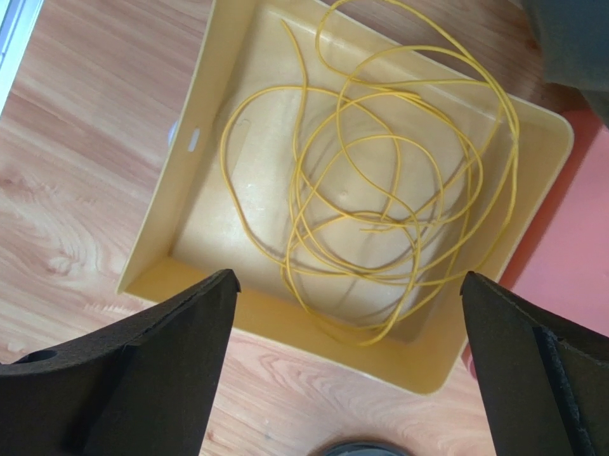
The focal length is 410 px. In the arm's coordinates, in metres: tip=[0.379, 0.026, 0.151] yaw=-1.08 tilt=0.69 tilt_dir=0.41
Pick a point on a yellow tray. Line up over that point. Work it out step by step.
Yellow tray: at (191, 239)
Going straight down, the gripper lands at: (337, 222)
Error right in the image ~ -0.100 m
Error up in the image ~ -0.013 m
Image right, in the arm's axes = (cos(yaw), sin(yaw)) = (cos(-1.08), sin(-1.08)) = (0.471, -0.882)
Image up, in the arm's axes = (-sin(yaw), cos(yaw)) = (0.882, 0.471)
Move = error right * image right + error up * image up = -0.100 * (0.471, -0.882) + (-0.013) * (0.882, 0.471) = (-0.059, 0.082) m
New position = tip + move = (0.379, 0.026) + (-0.059, 0.082) = (0.320, 0.108) m
Length of the move = sqrt((-0.059)**2 + 0.082**2) = 0.101 m
Lined up already (within 0.02 m)? 0.101 >= 0.02, so no
